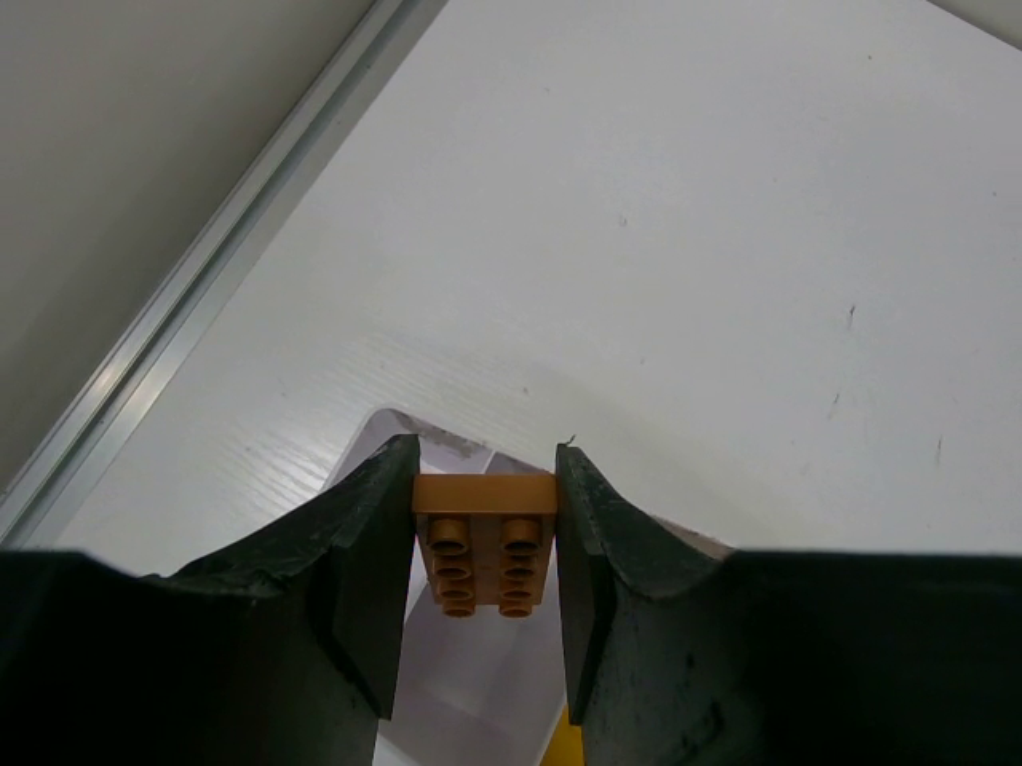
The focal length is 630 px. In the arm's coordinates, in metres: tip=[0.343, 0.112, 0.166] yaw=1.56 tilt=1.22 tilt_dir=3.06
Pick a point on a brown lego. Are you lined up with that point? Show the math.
Brown lego: pixel (484, 525)
Spot straight below the gripper: (445, 529)
Gap right in the image ≈ -0.001 m
Gap up in the image ≈ -0.017 m
Image right, in the arm's axes = (cos(yaw), sin(yaw)) = (cos(1.56), sin(1.56)) = (0.011, 1.000)
Image up, in the arm's axes = (-sin(yaw), cos(yaw)) = (-1.000, 0.011)
Move = gap right * image right + gap up * image up = -0.001 * (0.011, 1.000) + (-0.017) * (-1.000, 0.011) = (0.017, -0.001) m
Goal = tip + move = (0.343, 0.112) + (0.017, -0.001) = (0.360, 0.111) m
Distance to move = sqrt(0.017^2 + (-0.001)^2) = 0.017 m
Lined up (within 0.02 m)? 0.017 < 0.02, so yes
